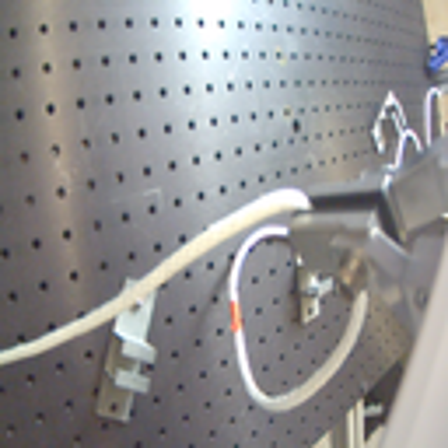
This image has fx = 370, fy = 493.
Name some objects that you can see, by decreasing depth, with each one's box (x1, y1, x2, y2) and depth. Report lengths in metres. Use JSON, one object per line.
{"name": "blue plastic object", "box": [427, 35, 448, 74], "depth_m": 0.638}
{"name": "metal clip bracket", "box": [298, 262, 336, 326], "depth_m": 0.400}
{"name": "metal clip bracket", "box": [98, 294, 158, 424], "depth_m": 0.262}

